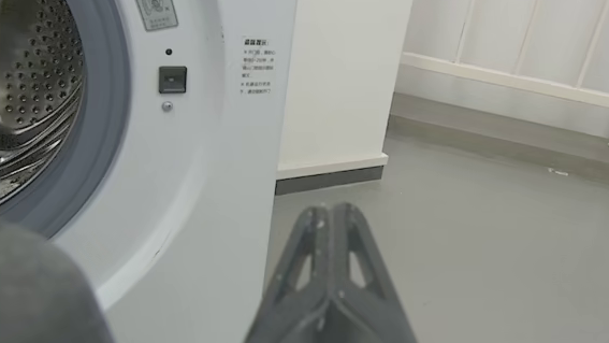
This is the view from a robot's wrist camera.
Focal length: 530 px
[request] Estimate depth: pixel 251,75.
A. 0.8 feet
B. 0.5 feet
C. 1.5 feet
D. 0.3 feet
[reply] C
[request] I want to know how far pixel 569,183 is from the camera.
A. 19.8 feet
B. 39.0 feet
C. 5.1 feet
D. 10.1 feet
[reply] C
[request] How far off is pixel 512,143 from whoever took this picture?
A. 12.3 feet
B. 26.6 feet
C. 5.7 feet
[reply] C
[request] Depth to pixel 519,157, please.
A. 5.6 feet
B. 3.7 feet
[reply] A
[request] If I drew a straight line from pixel 528,124 to pixel 251,75, how long would it be?
A. 13.0 feet
B. 5.3 feet
C. 3.4 feet
D. 8.3 feet
[reply] B
[request] I want to know how far pixel 512,143 is from pixel 569,183.
A. 0.8 feet
B. 2.2 feet
C. 1.3 feet
D. 0.5 feet
[reply] A
